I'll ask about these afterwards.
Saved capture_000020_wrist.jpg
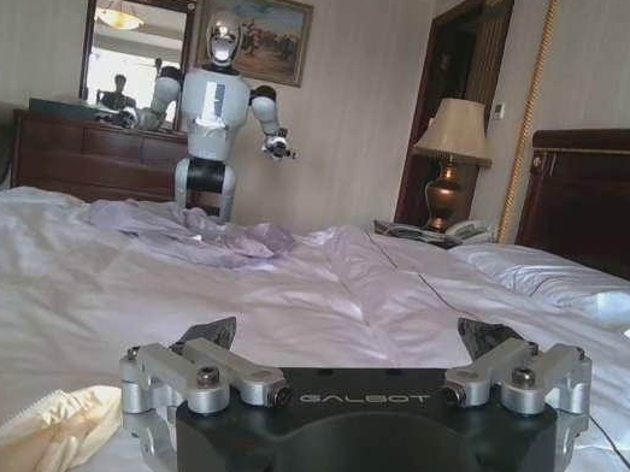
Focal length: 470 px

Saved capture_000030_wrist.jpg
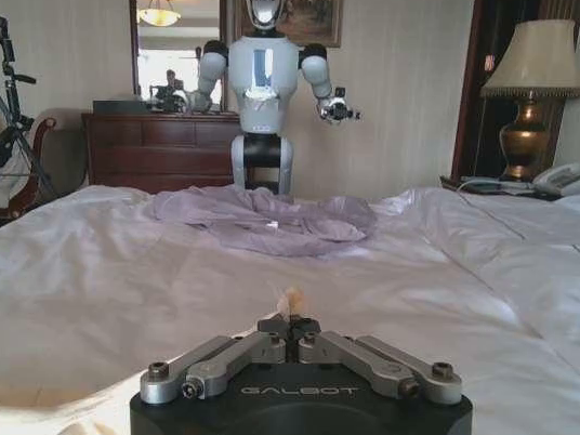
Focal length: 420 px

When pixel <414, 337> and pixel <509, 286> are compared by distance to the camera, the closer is pixel <414, 337>.
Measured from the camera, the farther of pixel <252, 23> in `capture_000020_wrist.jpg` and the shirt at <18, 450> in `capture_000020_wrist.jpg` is pixel <252, 23> in `capture_000020_wrist.jpg`.
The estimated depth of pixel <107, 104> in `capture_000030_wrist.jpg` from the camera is 2.74 m.
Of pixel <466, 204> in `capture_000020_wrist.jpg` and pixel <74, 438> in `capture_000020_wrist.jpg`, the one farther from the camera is pixel <466, 204> in `capture_000020_wrist.jpg`.
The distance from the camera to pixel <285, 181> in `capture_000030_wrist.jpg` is 2.02 m.
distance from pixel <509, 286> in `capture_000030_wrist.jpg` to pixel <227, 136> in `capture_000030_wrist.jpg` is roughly 2.40 m
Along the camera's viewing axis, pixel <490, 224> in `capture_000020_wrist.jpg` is 2.41 m out.
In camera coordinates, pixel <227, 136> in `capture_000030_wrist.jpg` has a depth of 2.88 m.
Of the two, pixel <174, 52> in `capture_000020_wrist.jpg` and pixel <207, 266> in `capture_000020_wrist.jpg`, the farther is pixel <174, 52> in `capture_000020_wrist.jpg`.
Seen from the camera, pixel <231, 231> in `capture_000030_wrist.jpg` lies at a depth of 0.95 m.
